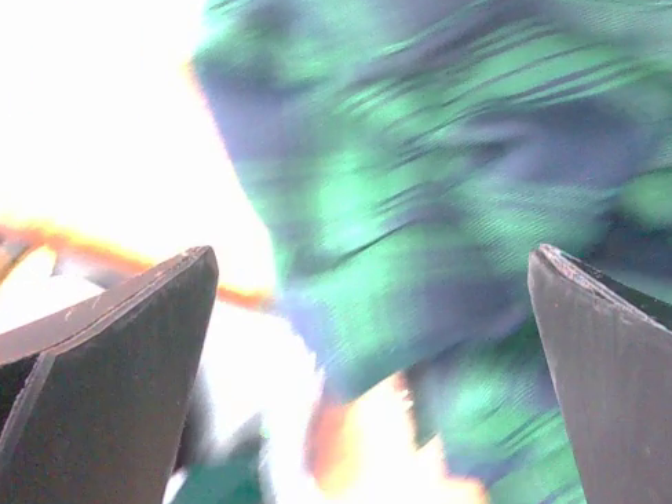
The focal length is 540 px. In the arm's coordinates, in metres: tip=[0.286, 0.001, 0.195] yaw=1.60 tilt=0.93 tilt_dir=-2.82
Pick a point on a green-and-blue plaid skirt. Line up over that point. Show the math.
Green-and-blue plaid skirt: pixel (501, 126)
Spot straight below the gripper: (482, 219)
Offset right in the image ≈ 0.029 m
Offset up in the image ≈ 0.039 m
Image right, in the arm's axes = (cos(yaw), sin(yaw)) = (cos(1.60), sin(1.60)) = (-0.029, 1.000)
Image up, in the arm's axes = (-sin(yaw), cos(yaw)) = (-1.000, -0.029)
Move = offset right * image right + offset up * image up = 0.029 * (-0.029, 1.000) + 0.039 * (-1.000, -0.029) = (-0.040, 0.028) m
Goal = tip + move = (0.286, 0.001) + (-0.040, 0.028) = (0.246, 0.029) m
Distance to move = sqrt((-0.040)^2 + 0.028^2) = 0.049 m
Already lined up (within 0.02 m)? 0.049 >= 0.02, so no
